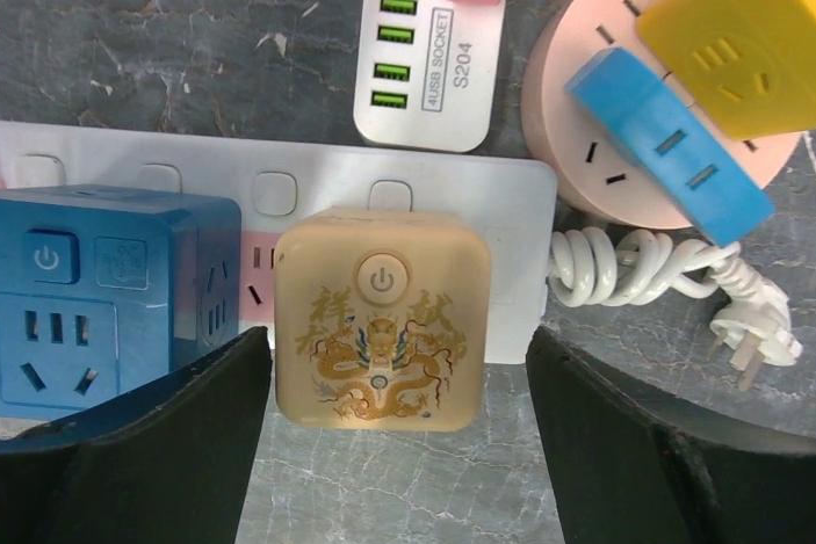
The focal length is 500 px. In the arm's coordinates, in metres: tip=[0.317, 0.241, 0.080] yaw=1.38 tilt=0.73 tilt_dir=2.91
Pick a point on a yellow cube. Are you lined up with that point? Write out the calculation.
Yellow cube: at (784, 64)
Going straight down, the gripper lands at: (398, 336)
Offset right in the image ≈ 0.106 m
Offset up in the image ≈ 0.077 m
Image right, in the arm's axes = (cos(yaw), sin(yaw)) = (cos(1.38), sin(1.38)) = (0.190, 0.982)
Image up, in the arm's axes = (-sin(yaw), cos(yaw)) = (-0.982, 0.190)
Move = offset right × image right + offset up × image up = 0.106 × (0.190, 0.982) + 0.077 × (-0.982, 0.190) = (-0.055, 0.119) m
Goal = tip + move = (0.317, 0.241) + (-0.055, 0.119) = (0.262, 0.360) m
Length of the move = √((-0.055)² + 0.119²) = 0.131 m
Lined up (within 0.02 m)? 0.131 ≥ 0.02, so no
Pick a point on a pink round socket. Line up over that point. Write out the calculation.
Pink round socket: at (606, 186)
Going straight down, the gripper lands at: (398, 336)
Offset right in the image ≈ 0.079 m
Offset up in the image ≈ 0.045 m
Image right, in the arm's axes = (cos(yaw), sin(yaw)) = (cos(1.38), sin(1.38)) = (0.190, 0.982)
Image up, in the arm's axes = (-sin(yaw), cos(yaw)) = (-0.982, 0.190)
Move = offset right × image right + offset up × image up = 0.079 × (0.190, 0.982) + 0.045 × (-0.982, 0.190) = (-0.029, 0.086) m
Goal = tip + move = (0.317, 0.241) + (-0.029, 0.086) = (0.288, 0.327) m
Length of the move = √((-0.029)² + 0.086²) = 0.091 m
Lined up to begin with (within 0.02 m)? 0.091 ≥ 0.02, so no
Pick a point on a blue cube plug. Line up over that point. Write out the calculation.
Blue cube plug: at (657, 133)
Going straight down, the gripper lands at: (398, 336)
Offset right in the image ≈ 0.067 m
Offset up in the image ≈ 0.057 m
Image right, in the arm's axes = (cos(yaw), sin(yaw)) = (cos(1.38), sin(1.38)) = (0.190, 0.982)
Image up, in the arm's axes = (-sin(yaw), cos(yaw)) = (-0.982, 0.190)
Move = offset right × image right + offset up × image up = 0.067 × (0.190, 0.982) + 0.057 × (-0.982, 0.190) = (-0.043, 0.077) m
Goal = tip + move = (0.317, 0.241) + (-0.043, 0.077) = (0.274, 0.318) m
Length of the move = √((-0.043)² + 0.077²) = 0.088 m
Lined up to begin with (within 0.02 m)? 0.088 ≥ 0.02, so no
